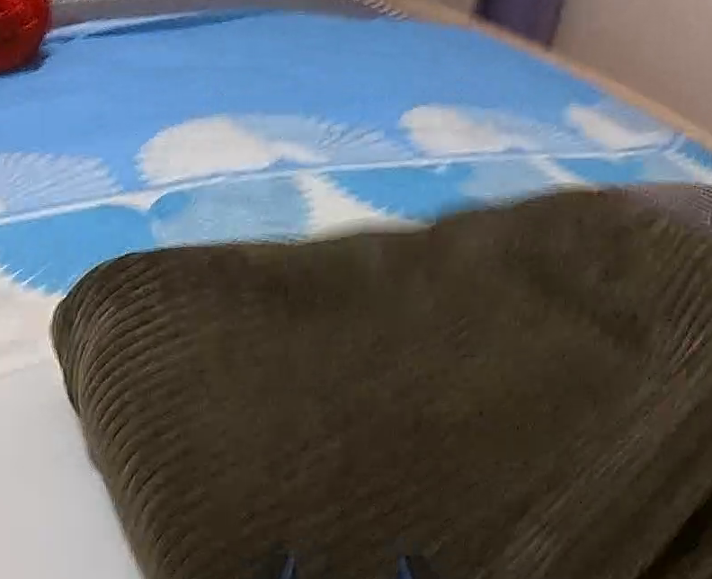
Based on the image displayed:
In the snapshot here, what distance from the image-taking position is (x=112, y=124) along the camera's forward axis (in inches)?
25.03

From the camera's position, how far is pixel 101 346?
212mm

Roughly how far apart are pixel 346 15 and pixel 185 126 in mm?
741

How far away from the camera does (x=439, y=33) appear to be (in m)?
1.210

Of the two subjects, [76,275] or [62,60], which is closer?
[76,275]

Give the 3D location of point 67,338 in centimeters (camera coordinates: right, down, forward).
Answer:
(-10.6, 1.5, 23.0)

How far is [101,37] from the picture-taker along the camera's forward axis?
0.952m

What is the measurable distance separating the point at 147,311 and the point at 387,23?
3.755ft

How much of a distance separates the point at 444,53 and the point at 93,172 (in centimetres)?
70.5

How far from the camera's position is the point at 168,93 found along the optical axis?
729 millimetres

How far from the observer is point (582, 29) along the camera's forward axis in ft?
4.823

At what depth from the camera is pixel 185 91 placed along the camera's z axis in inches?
29.31

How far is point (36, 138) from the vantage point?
59.2cm

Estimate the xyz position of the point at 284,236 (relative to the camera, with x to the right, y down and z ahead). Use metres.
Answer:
(-0.050, -0.038, 0.476)

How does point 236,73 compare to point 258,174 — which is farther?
point 236,73

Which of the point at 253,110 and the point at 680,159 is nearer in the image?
the point at 253,110

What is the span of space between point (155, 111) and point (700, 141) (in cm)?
75.2

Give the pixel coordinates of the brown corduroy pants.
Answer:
(442,383)
